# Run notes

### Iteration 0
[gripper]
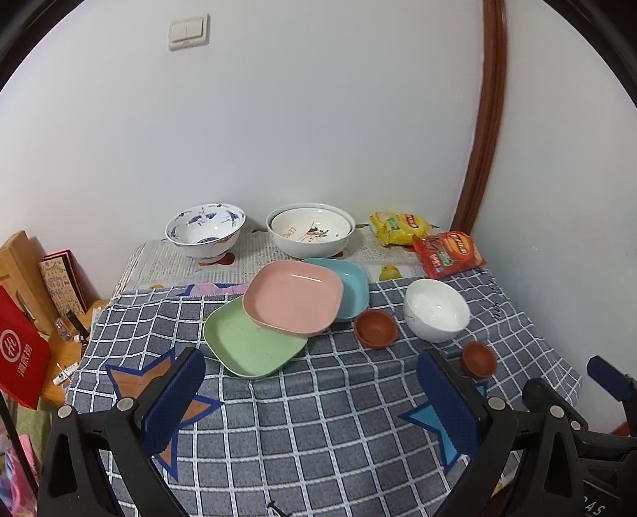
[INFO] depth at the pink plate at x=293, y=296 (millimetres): 407

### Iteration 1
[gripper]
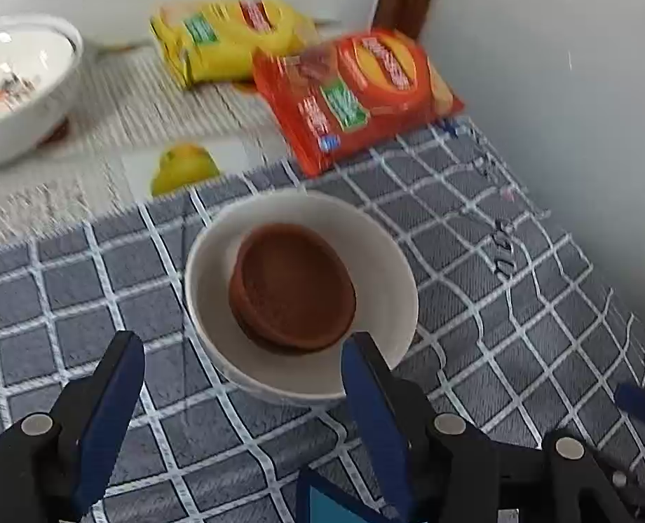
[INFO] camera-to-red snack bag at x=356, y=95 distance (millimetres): 339
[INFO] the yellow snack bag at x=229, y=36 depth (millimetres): 361
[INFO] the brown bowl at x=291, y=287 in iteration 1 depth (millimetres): 231
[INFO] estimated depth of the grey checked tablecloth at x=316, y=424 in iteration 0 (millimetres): 270
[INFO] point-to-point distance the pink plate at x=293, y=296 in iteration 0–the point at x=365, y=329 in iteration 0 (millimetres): 128
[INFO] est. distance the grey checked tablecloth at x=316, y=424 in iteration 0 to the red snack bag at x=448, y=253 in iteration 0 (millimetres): 458
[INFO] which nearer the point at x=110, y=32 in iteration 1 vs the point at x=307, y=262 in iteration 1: point at x=307, y=262 in iteration 1
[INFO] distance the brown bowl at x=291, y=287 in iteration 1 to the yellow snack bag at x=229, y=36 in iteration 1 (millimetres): 270
